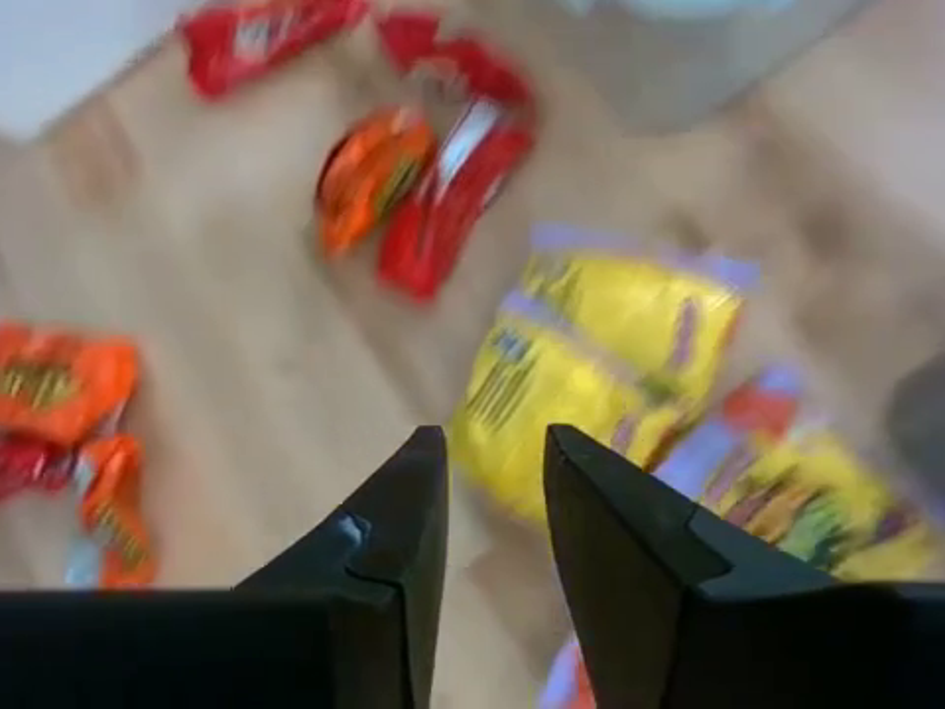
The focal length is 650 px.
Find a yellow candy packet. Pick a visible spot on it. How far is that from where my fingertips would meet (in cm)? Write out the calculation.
Where the fingertips would meet: pixel (513, 459), depth ~ 10.9 cm
Yellow candy packet: pixel (646, 298), depth ~ 22.3 cm
Ahead = object depth - fingertip depth = 22.3 - 10.9 = 11.4 cm
Right of the fingertips ~ 5.8 cm
Down from the fingertips ~ -3.7 cm
Total distance = sqrt(ahead**2 + right**2 + down**2) = sqrt(11.4**2 + 5.8**2 + (-3.7)**2) = 13.3 cm
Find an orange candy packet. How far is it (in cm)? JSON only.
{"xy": [56, 375], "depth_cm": 27.0}
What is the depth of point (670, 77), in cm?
21.3
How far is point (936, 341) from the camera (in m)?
0.22
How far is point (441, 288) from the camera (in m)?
0.26
